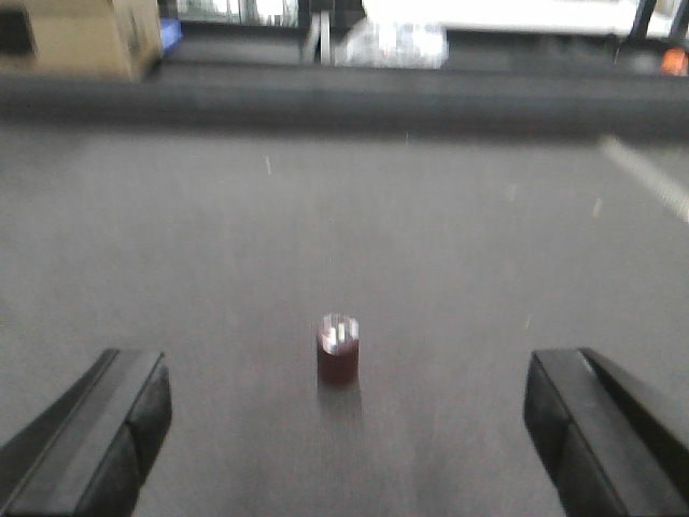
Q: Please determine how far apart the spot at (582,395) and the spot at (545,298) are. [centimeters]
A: roughly 41.6 cm
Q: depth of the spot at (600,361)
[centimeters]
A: I'd say 10.8 cm.
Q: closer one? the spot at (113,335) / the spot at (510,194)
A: The spot at (113,335) is nearer.
